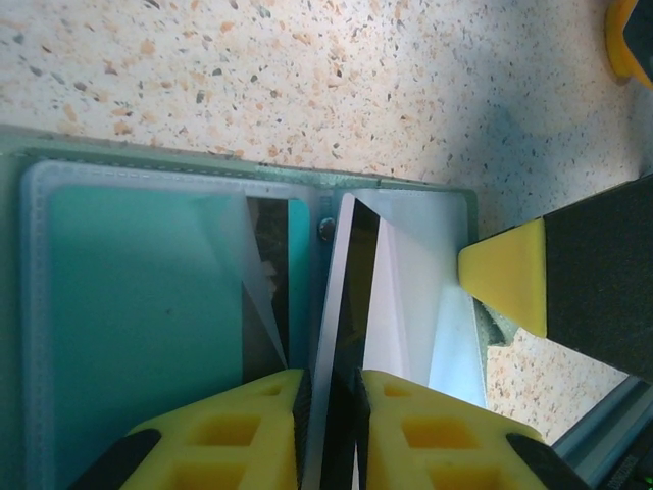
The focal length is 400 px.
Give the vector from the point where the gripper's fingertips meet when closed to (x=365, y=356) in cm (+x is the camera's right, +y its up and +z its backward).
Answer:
(1.0, 0.2, -2.0)

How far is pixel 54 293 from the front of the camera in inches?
2.83

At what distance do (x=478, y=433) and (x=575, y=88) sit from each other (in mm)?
246

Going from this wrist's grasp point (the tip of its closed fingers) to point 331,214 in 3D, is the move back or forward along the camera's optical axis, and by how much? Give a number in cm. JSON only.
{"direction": "forward", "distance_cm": 2.1}

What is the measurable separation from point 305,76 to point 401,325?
0.080 m

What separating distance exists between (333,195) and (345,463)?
0.231 ft

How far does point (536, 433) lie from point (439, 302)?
0.079m

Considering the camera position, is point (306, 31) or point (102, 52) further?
point (306, 31)

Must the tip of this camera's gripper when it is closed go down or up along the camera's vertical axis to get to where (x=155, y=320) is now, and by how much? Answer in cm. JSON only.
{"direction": "up", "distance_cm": 1.9}

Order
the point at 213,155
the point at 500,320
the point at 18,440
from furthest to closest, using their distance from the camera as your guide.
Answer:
1. the point at 500,320
2. the point at 213,155
3. the point at 18,440

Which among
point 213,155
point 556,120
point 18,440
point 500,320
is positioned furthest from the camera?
point 556,120

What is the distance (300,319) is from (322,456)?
33mm

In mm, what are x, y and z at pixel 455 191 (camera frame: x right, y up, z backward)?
(51, 21, -157)

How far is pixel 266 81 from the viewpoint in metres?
0.105

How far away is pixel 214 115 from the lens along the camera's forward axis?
0.314 ft

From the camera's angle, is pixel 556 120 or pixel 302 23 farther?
pixel 556 120

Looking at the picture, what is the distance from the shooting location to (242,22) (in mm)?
101

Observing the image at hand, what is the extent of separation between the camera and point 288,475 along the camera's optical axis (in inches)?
2.49

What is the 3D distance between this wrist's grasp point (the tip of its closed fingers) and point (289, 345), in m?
0.016

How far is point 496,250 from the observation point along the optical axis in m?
0.132

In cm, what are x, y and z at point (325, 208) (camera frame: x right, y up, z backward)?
(0.0, 1.0, -11.4)

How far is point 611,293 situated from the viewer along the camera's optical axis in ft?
0.348

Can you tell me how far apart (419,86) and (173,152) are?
3.74 inches

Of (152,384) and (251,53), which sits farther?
(251,53)

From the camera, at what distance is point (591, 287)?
4.29 inches

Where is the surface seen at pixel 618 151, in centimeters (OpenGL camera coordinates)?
(20.9, 6.6, -28.0)

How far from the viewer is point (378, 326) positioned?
0.117m
